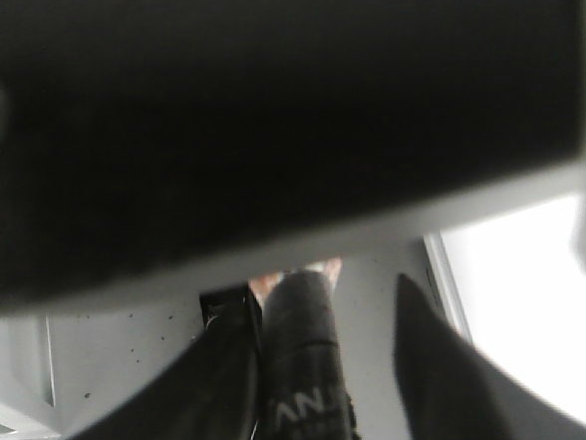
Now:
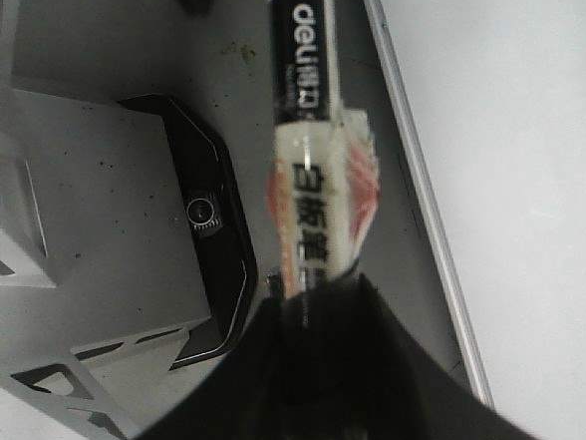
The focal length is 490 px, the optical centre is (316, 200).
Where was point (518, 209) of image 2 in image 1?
[580, 400]
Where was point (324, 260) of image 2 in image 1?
moved
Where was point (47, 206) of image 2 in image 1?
[62, 341]
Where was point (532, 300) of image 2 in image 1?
out of view
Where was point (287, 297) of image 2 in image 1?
on the gripper
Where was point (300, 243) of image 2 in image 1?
moved
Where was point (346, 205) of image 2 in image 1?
moved
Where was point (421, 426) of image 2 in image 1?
on the gripper
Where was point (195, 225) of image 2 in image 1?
hidden
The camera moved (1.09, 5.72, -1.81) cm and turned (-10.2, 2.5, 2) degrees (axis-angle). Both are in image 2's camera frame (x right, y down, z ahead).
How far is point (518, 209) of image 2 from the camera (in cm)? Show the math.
Match in image 1: (580, 400)
Lens distortion: small
With the camera's turn undone = (580, 400) rotated by (10.2, -2.5, -2) degrees = (545, 293)
Parallax in y = 293 − 209 = 84 px
Pixels from centre = 293 − 200 = 93 px
Depth = (focal length × move down − pixels from centre × move ahead) ÷ parallax = (490 × 5.72 − 93 × (-1.81)) ÷ 84 = (2802.8 − (-168.33)) ÷ 84 = 2971.13 ÷ 84 = 35.4 cm
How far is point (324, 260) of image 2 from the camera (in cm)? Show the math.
Match in image 1: it moved, so can't triangulate
Depth by eye ≈ 10.9 cm
